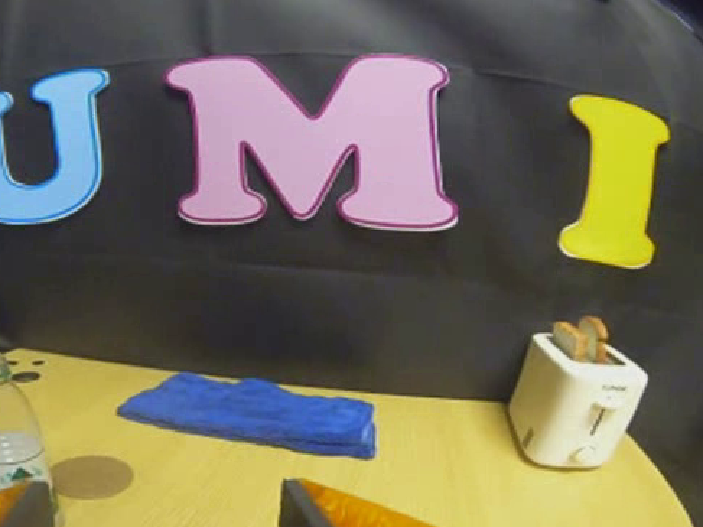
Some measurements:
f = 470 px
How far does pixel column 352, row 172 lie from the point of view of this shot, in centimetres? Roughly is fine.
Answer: I'd estimate 62 cm.
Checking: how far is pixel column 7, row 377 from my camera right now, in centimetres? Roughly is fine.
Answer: Somewhere near 25 cm.
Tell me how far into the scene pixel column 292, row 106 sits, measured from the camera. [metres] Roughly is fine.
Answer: I'd estimate 0.61 m.
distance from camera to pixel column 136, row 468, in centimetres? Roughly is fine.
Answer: 43 cm, roughly.
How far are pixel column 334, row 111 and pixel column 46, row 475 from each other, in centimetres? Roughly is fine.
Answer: My estimate is 59 cm.
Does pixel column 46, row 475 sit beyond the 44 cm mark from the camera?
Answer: No
